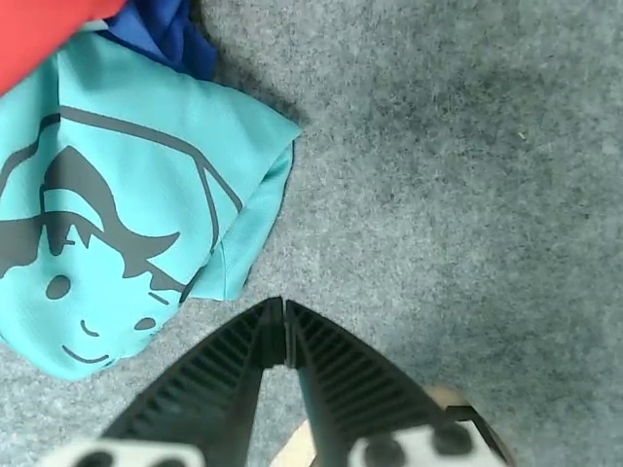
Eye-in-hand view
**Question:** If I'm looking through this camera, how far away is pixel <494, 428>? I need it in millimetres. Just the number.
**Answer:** 238

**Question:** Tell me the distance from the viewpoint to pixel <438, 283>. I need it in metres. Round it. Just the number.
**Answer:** 0.22

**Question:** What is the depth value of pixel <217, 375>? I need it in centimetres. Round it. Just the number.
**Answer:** 10

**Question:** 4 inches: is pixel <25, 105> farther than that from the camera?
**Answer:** yes

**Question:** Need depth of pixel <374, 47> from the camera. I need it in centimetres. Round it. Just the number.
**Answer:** 20

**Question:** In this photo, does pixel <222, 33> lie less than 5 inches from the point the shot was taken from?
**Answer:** no

